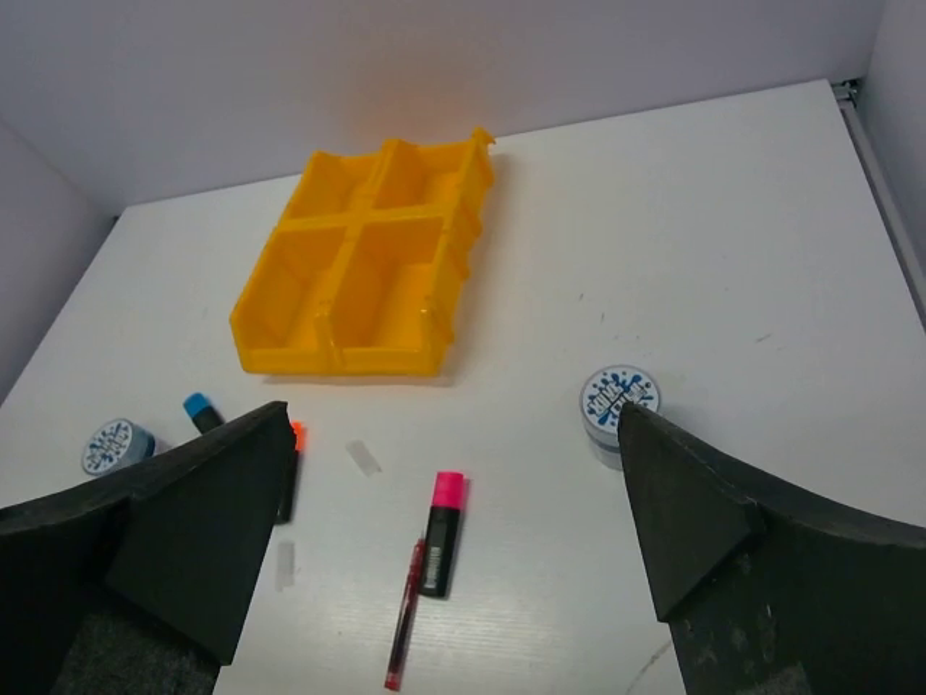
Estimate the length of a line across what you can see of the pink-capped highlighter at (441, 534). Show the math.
Actual span ≈ 10.3 cm
Opposite edges: (431, 595), (453, 473)
Span in the image = √((453 − 431)² + (595 − 473)²) = 124 px
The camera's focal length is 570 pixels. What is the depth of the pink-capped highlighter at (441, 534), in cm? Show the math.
Depth = focal length × actual span / span in the image = 570 × 10.3 / 124 = 47.3 cm
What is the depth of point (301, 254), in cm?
71.3
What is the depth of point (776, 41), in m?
0.645
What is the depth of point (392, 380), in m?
0.610
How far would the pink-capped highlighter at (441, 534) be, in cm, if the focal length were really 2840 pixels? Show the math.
Depth = focal length × actual span / span in the image = 2840 × 10.3 / 124 = 235.9 cm
